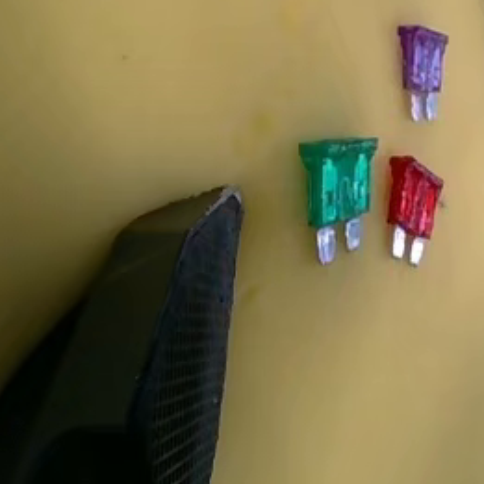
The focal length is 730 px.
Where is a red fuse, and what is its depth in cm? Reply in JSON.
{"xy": [414, 199], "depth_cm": 14.2}
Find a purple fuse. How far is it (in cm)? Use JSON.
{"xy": [423, 47], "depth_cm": 15.1}
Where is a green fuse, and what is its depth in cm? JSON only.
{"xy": [336, 164], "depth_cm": 11.5}
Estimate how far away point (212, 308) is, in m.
0.076
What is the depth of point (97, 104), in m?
0.078
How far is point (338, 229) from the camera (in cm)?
12.0
